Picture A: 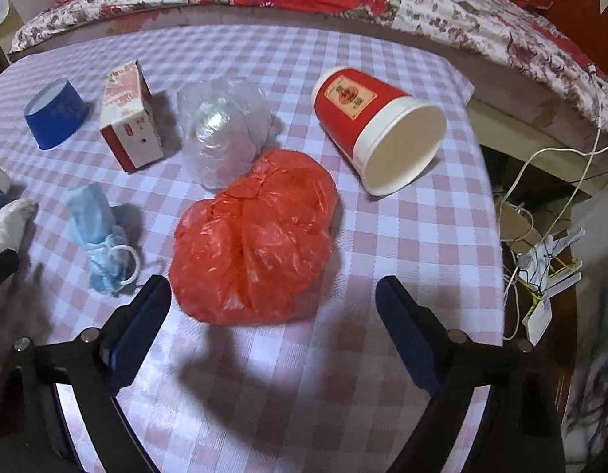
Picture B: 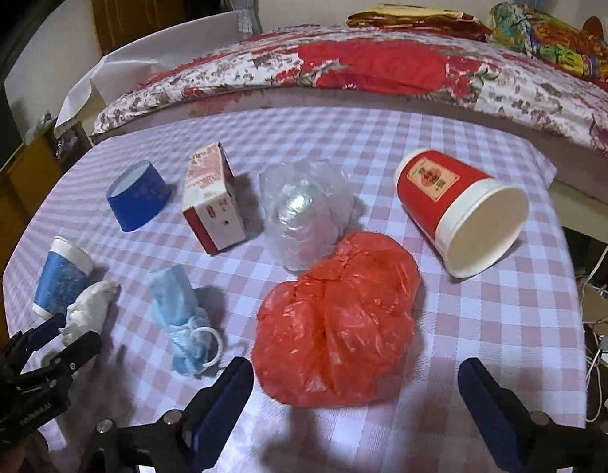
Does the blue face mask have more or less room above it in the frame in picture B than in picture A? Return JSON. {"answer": "more"}
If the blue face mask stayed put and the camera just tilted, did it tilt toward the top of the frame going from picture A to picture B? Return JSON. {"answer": "yes"}
